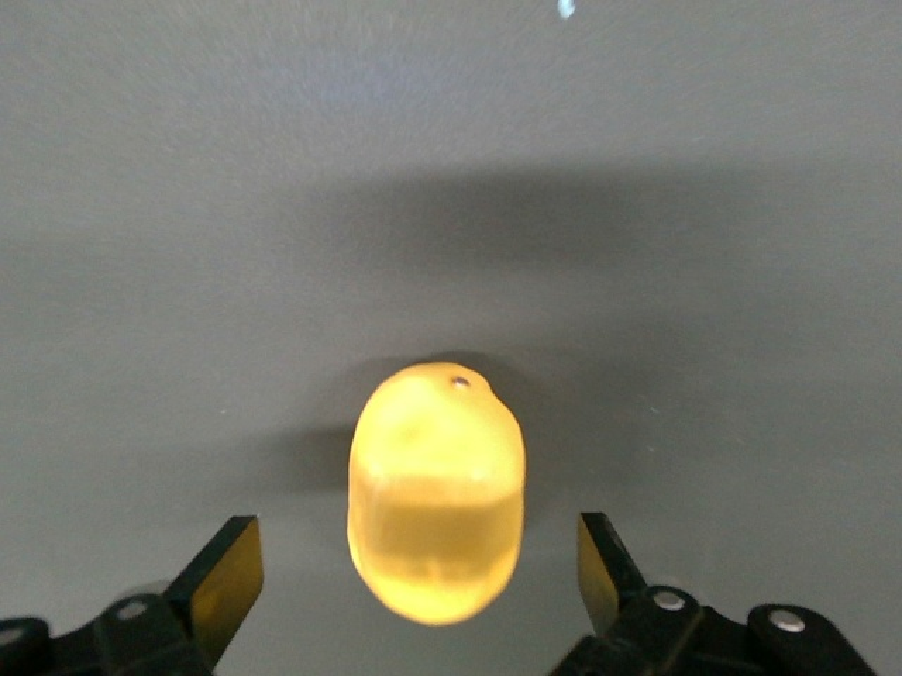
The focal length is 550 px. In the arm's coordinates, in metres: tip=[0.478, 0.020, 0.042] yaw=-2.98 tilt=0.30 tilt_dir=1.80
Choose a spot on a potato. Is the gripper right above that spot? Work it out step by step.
Potato: pixel (437, 465)
Spot straight below the gripper: (421, 550)
Offset right in the image ≈ 0.006 m
Offset up in the image ≈ 0.028 m
Image right, in the arm's axes = (cos(yaw), sin(yaw)) = (cos(-2.98), sin(-2.98)) = (-0.987, -0.161)
Image up, in the arm's axes = (-sin(yaw), cos(yaw)) = (0.161, -0.987)
Move = offset right × image right + offset up × image up = 0.006 × (-0.987, -0.161) + 0.028 × (0.161, -0.987) = (-0.001, -0.029) m
Goal = tip + move = (0.478, 0.020) + (-0.001, -0.029) = (0.477, -0.009) m
Length of the move = √((-0.001)² + (-0.029)²) = 0.029 m
Lined up (within 0.02 m)? 0.029 ≥ 0.02, so no
